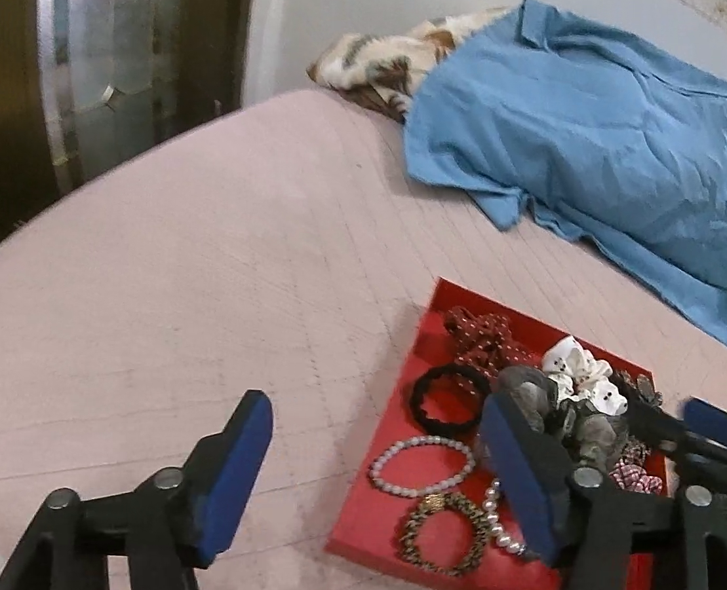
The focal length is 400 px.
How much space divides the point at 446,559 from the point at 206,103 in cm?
109.2

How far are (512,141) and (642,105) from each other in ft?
0.914

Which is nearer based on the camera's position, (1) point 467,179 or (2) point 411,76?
(1) point 467,179

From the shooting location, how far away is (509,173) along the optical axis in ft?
1.768

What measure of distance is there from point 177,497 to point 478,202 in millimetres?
518

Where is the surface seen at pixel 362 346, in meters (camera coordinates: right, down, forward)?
(-0.001, 0.040, 0.316)

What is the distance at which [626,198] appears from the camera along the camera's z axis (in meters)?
0.482

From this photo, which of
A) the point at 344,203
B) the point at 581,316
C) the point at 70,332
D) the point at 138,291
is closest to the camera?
the point at 70,332

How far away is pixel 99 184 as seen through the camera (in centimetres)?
41.8

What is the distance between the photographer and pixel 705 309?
1.535ft

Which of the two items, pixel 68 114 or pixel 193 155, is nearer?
pixel 193 155

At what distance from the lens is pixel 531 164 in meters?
0.526

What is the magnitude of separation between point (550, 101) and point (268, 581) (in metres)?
0.691

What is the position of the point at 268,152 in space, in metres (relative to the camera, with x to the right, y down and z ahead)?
(-0.133, -0.197, 0.525)

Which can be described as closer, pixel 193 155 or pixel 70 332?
pixel 70 332

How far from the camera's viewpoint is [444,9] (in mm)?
739

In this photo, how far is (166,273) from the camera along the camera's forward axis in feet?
1.082

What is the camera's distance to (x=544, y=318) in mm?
391

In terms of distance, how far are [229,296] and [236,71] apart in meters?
0.899

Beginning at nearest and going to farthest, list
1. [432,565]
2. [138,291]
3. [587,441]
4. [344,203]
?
[432,565], [587,441], [138,291], [344,203]

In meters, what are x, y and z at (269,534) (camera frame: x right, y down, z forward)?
(-0.055, 0.136, 0.196)

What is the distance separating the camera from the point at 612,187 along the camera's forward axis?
484 mm

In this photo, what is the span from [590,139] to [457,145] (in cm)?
20.4
